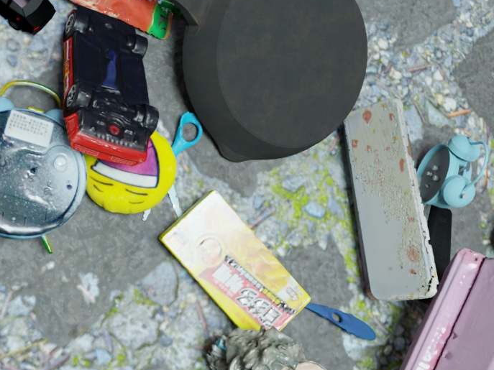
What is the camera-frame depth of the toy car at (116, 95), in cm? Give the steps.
Opposite edges: (111, 17), (110, 161)
Real size parallel to the image plane ≈ 13.8 cm
Size in the image = sqrt((111 - 110)^2 + (161 - 17)^2) = 144 px
Focal length ≈ 660 px
Distance = focal length * real size / size in the image = 660 * 13.8 / 144 = 63.2 cm
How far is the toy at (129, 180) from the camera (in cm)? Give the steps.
Opposite edges: (86, 192), (176, 161)
Real size parallel to the image plane ≈ 9.3 cm
Size in the image = sqrt((176 - 86)^2 + (192 - 161)^2) = 95 px
Distance = focal length * real size / size in the image = 660 * 9.3 / 95 = 64.6 cm
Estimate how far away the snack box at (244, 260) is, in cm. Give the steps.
Opposite edges: (185, 212), (286, 325)
Real size parallel to the image plane ≈ 15.3 cm
Size in the image = sqrt((286 - 185)^2 + (325 - 212)^2) = 152 px
Distance = focal length * real size / size in the image = 660 * 15.3 / 152 = 66.4 cm
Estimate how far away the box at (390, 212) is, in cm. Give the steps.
Opposite edges: (367, 106), (404, 300)
Real size parallel to the image plane ≈ 22.5 cm
Size in the image = sqrt((404 - 367)^2 + (300 - 106)^2) = 197 px
Distance = focal length * real size / size in the image = 660 * 22.5 / 197 = 75.4 cm
